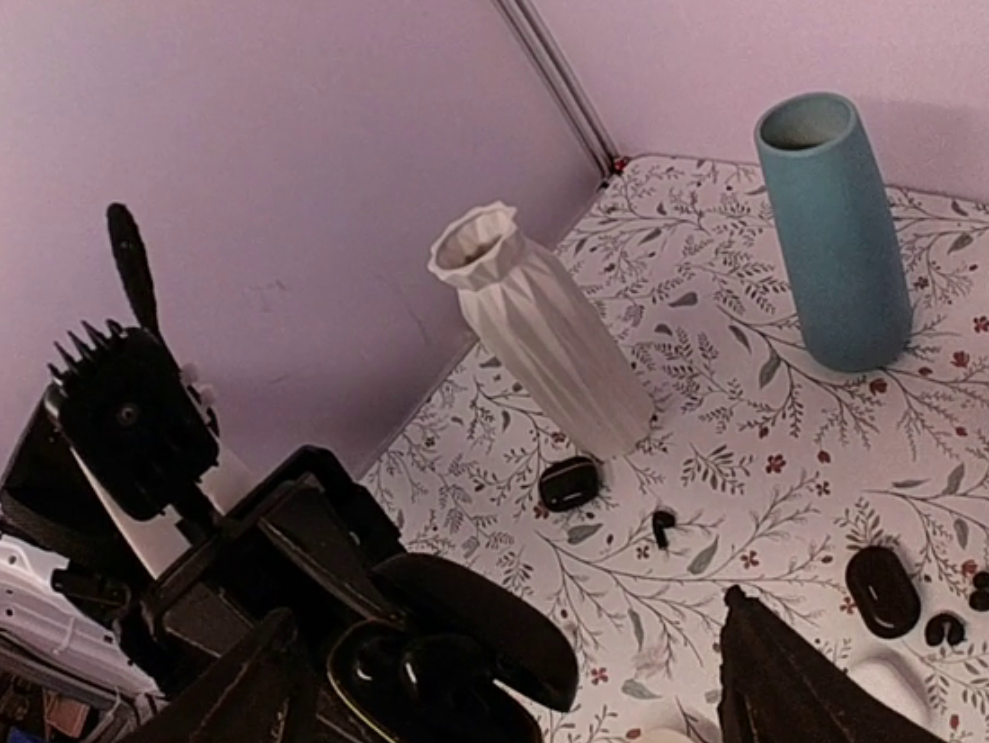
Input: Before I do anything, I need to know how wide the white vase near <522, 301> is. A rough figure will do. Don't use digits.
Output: eight centimetres
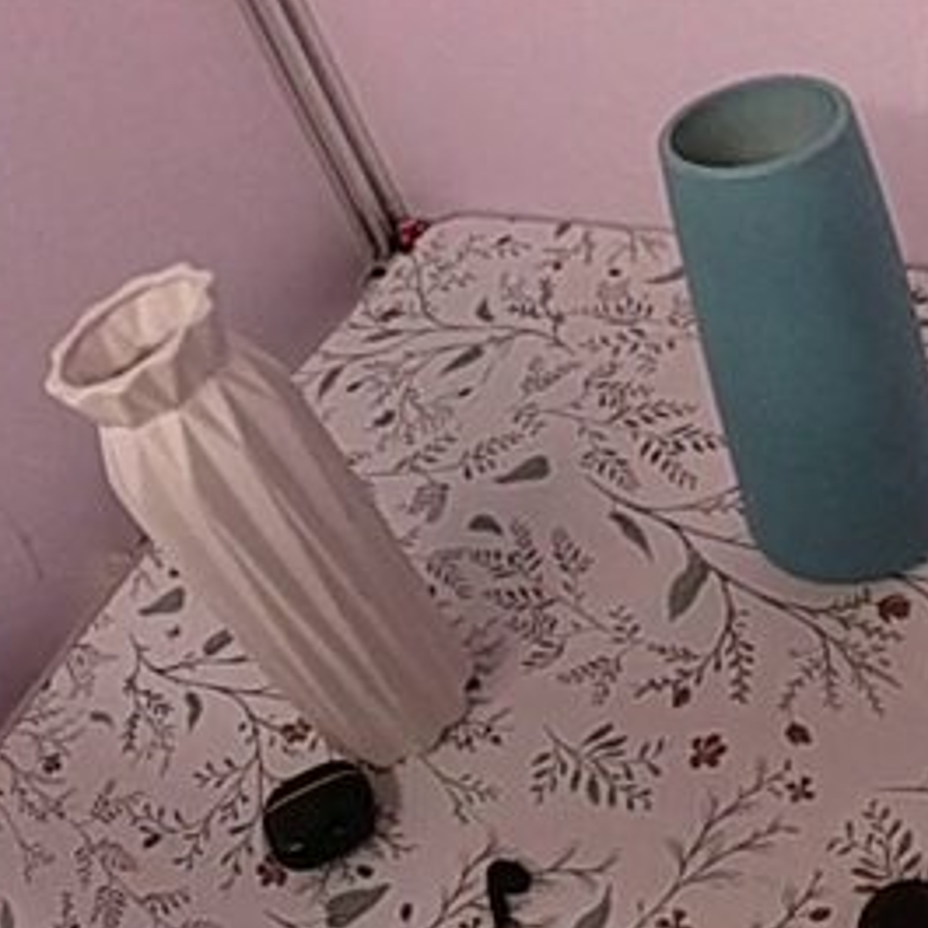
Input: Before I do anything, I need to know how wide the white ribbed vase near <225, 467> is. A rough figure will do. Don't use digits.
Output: eight centimetres
